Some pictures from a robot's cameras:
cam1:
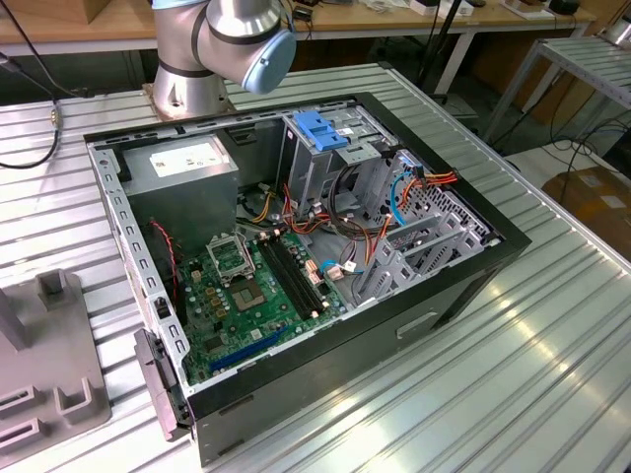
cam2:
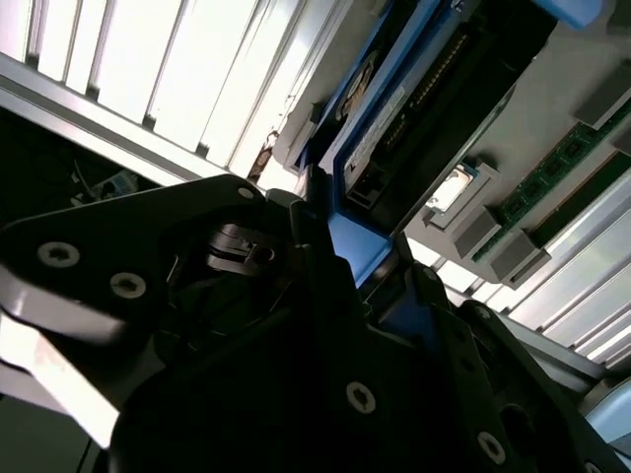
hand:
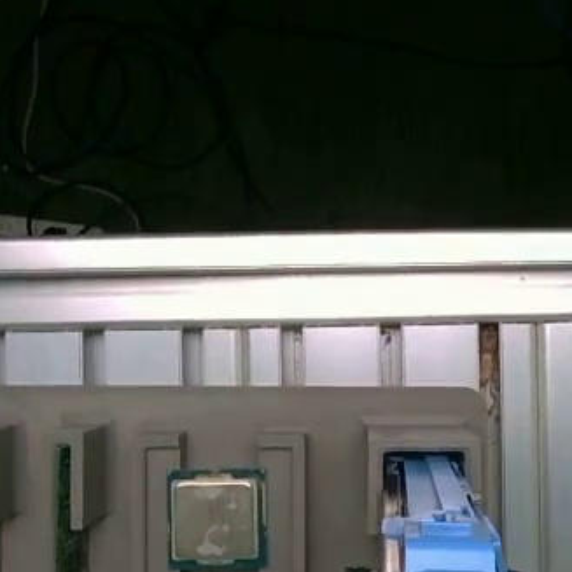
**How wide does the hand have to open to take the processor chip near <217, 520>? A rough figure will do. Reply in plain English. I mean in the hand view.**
Measured across, the processor chip near <217, 520> comes to 36mm.

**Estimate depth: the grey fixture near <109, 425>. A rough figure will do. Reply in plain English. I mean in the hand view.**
The grey fixture near <109, 425> lies at roughly 265mm from the camera.

